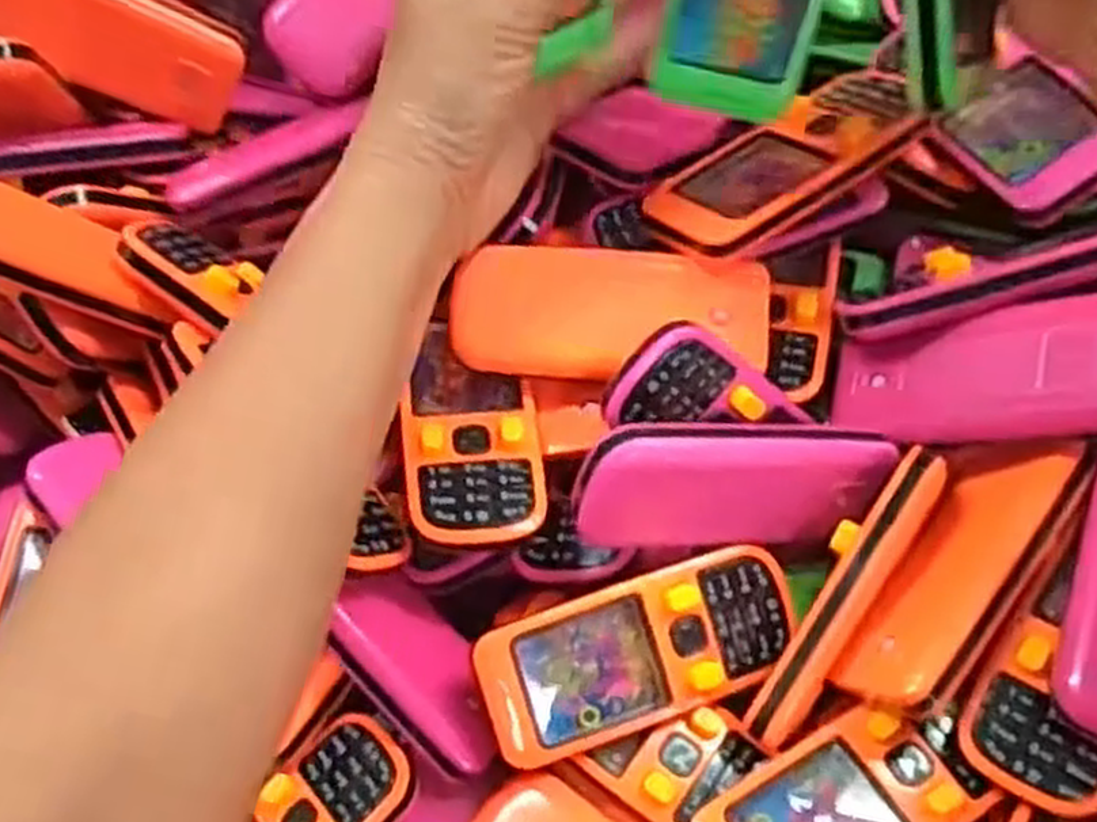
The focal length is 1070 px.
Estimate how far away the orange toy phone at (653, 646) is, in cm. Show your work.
Opposite edges: (484, 709), (789, 603)
Actual span parallel to the image plane: about 10.3 cm
Span in the image = sqrt((789 - 484)^2 + (709 - 603)^2) = 323 px
Depth = focal length * actual span / span in the image = 1070 * 10.3 / 323 = 34.1 cm
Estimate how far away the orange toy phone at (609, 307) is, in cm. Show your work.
Opposite edges: (448, 309), (769, 325)
Actual span parallel to the image plane: about 10.7 cm
Span in the image = sqrt((769 - 448)^2 + (325 - 309)^2) = 321 px
Depth = focal length * actual span / span in the image = 1070 * 10.7 / 321 = 35.7 cm
